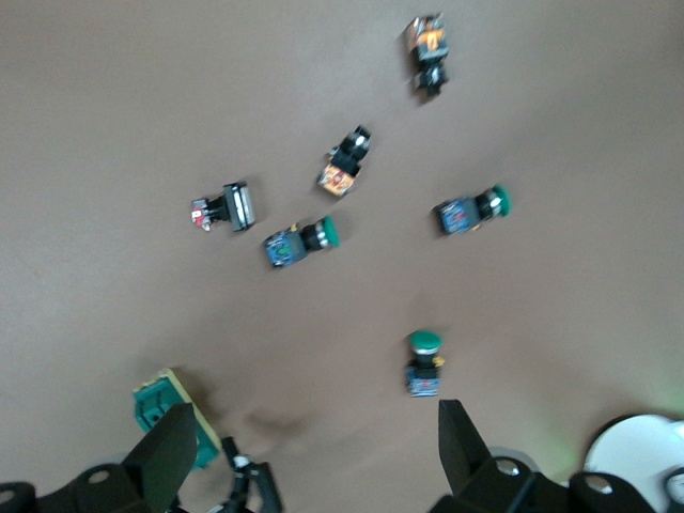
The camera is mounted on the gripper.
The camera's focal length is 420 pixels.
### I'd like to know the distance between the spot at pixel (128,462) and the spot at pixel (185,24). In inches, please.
17.1 inches

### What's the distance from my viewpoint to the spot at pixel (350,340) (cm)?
51.4 centimeters

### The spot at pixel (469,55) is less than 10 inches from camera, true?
no

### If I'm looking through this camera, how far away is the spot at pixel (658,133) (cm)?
50.1 centimeters

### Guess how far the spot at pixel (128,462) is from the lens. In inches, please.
4.5 inches

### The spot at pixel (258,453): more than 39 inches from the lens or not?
no

